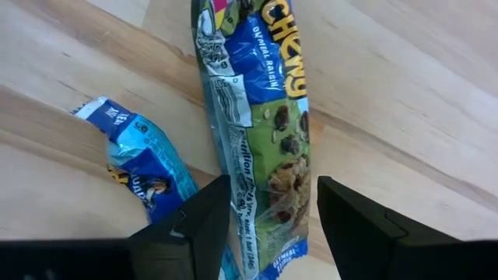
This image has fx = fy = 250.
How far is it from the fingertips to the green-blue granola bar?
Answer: 3.1 centimeters.
